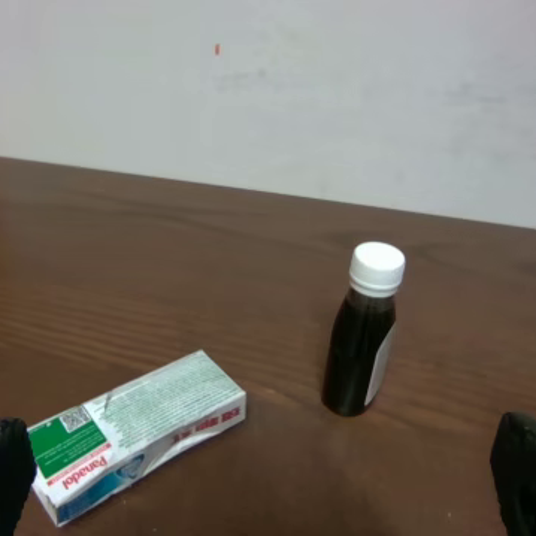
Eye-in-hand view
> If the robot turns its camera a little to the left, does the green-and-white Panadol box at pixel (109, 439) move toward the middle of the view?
Yes.
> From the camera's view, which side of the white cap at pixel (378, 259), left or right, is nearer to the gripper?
Left.
